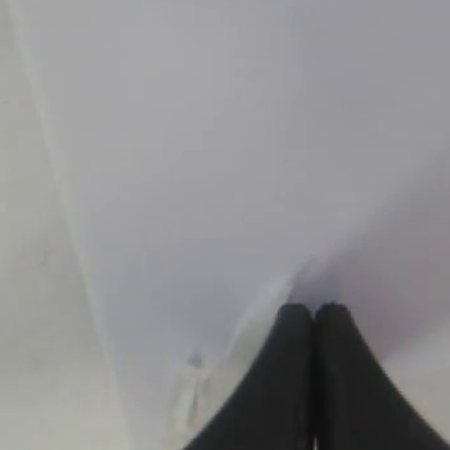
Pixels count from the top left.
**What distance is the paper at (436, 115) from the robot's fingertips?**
approx. 5.2 cm

